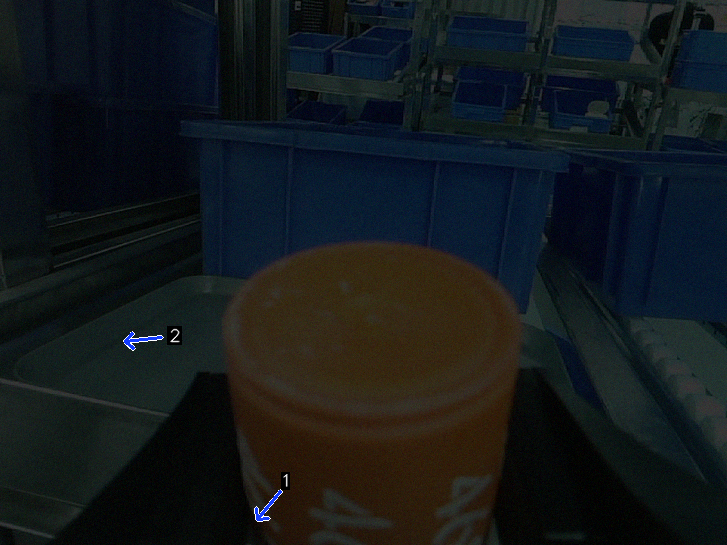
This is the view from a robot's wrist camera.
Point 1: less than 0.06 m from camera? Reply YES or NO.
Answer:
NO
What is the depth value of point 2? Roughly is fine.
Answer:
About 0.44 m from the camera.
